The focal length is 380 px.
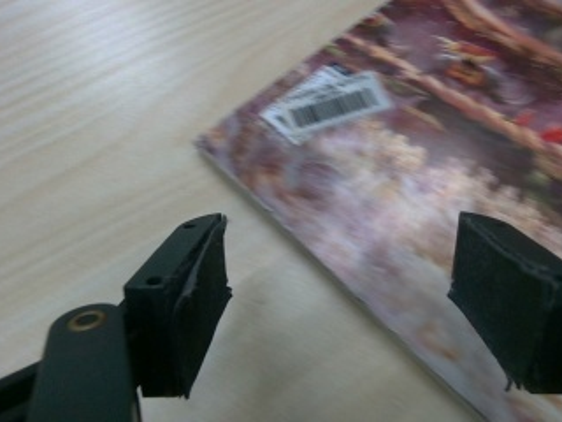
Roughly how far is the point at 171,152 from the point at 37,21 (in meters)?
0.105

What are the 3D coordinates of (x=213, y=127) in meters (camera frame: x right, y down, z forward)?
(-0.026, -0.033, 0.153)

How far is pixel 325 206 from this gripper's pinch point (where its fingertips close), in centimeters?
2.4

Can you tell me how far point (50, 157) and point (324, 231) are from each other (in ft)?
0.358

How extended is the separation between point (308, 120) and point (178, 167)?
53 mm

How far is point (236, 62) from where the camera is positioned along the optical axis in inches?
6.62

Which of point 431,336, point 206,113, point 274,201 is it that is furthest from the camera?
point 206,113

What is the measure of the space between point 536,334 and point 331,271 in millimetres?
67

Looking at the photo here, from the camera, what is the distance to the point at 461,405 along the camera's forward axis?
10.4 centimetres

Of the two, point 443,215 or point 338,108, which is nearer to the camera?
point 443,215

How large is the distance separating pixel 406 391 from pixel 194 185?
9.8 cm

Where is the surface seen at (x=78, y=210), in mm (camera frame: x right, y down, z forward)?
(-72, 0, 142)

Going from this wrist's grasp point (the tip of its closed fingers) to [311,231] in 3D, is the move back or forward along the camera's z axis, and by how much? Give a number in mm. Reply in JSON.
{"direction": "forward", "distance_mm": 19}

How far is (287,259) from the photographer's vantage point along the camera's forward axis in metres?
0.127

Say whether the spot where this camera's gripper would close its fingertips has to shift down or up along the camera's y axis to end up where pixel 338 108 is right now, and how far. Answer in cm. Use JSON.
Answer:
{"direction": "up", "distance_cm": 4.9}

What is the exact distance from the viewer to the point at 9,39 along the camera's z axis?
183 mm

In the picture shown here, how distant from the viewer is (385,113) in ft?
0.491

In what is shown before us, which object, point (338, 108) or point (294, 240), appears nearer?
point (294, 240)

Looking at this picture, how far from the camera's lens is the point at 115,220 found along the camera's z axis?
5.47 inches

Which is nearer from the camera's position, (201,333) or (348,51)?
(201,333)

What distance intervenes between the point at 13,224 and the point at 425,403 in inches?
5.86

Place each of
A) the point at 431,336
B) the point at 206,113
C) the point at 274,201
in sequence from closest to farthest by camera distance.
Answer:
the point at 431,336, the point at 274,201, the point at 206,113

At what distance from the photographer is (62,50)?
17.9 cm

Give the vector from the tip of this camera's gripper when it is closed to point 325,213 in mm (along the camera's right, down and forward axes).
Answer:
(-3, -7, 21)

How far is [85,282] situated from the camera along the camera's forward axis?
0.130 metres

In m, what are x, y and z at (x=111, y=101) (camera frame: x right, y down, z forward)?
(-0.070, -0.046, 0.164)

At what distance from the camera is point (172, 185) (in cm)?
14.4
